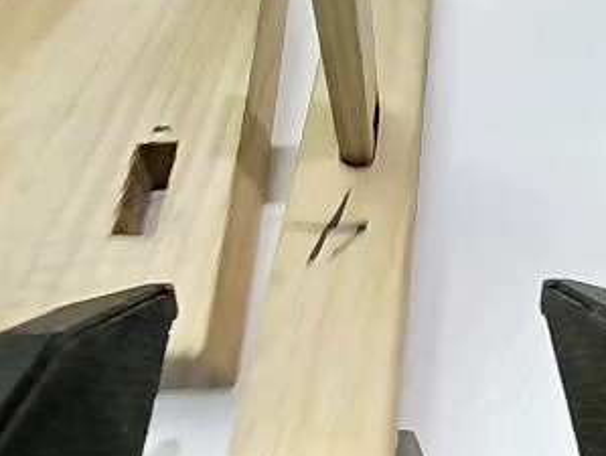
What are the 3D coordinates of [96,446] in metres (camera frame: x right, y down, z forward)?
(-0.026, 0.027, 0.077)

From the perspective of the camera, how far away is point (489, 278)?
165 millimetres

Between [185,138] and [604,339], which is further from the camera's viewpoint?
[185,138]

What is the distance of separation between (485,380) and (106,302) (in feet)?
0.323

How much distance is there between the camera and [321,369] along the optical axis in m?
0.137

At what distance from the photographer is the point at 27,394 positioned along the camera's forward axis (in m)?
0.065

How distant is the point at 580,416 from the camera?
0.272ft

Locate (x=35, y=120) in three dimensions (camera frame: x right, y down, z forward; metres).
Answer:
(-0.083, -0.033, 0.202)

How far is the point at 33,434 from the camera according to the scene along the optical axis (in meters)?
0.066

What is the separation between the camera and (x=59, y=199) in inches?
7.05

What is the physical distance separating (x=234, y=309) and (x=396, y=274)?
4.5 centimetres

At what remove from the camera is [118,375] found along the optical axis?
83 millimetres

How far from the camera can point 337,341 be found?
5.53 inches

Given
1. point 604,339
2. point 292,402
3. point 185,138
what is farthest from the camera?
point 185,138

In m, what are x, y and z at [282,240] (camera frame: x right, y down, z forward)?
(-0.005, 0.003, 0.160)

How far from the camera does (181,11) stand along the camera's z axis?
0.223 m

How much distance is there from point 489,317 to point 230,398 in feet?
0.232

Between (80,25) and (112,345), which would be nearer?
(112,345)

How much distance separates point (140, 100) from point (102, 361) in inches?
5.38

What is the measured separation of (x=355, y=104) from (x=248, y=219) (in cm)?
4.8

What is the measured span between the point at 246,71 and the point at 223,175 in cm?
4.3

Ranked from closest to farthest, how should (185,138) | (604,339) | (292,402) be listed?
(604,339) < (292,402) < (185,138)
